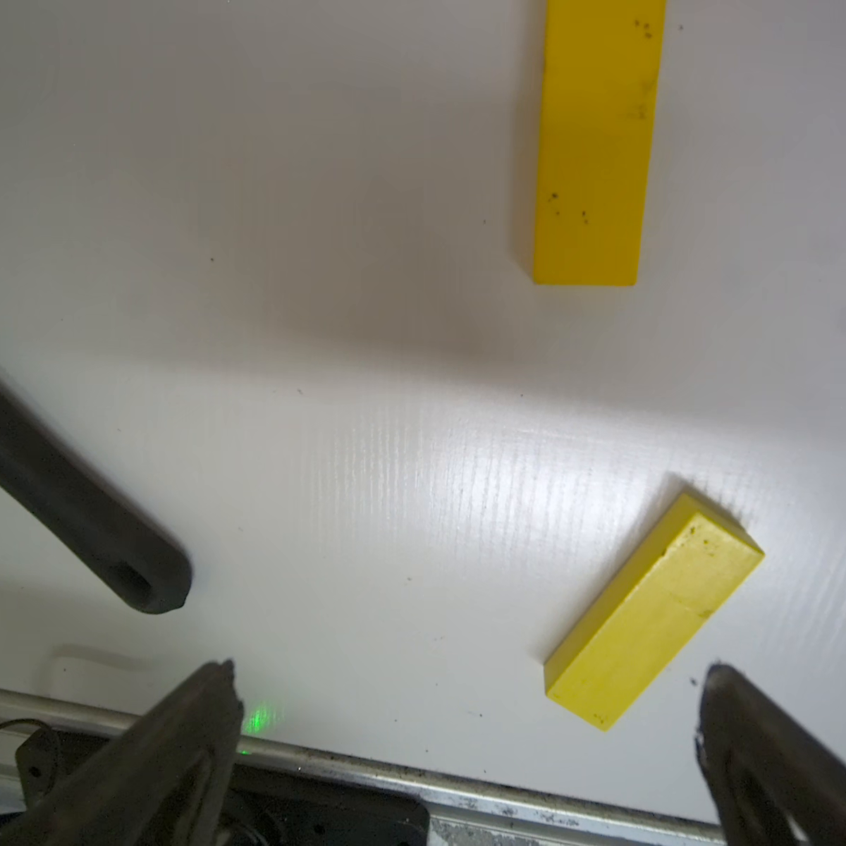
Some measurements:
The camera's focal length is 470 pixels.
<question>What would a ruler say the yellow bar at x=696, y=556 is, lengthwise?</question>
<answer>It's 8.9 centimetres long.</answer>
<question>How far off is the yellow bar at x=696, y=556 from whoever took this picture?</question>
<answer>About 15.7 centimetres.</answer>
